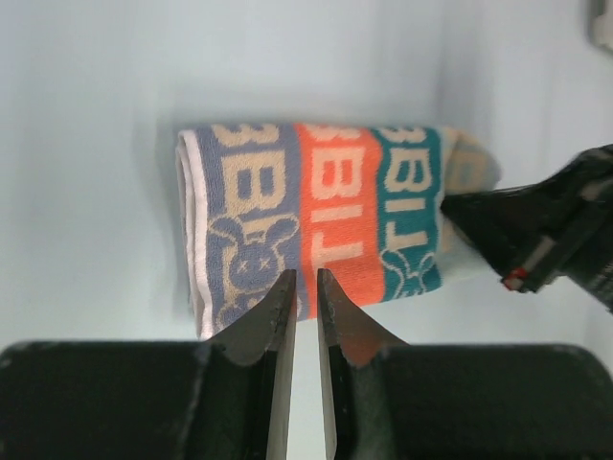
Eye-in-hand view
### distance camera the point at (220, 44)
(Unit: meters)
about 0.224 meters

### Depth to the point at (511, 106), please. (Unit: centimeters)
about 34.3 centimeters

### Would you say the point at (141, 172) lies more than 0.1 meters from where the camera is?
yes

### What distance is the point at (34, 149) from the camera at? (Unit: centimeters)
about 18.8 centimeters

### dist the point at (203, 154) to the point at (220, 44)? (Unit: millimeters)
about 72 millimeters

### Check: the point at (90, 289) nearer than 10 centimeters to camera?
no

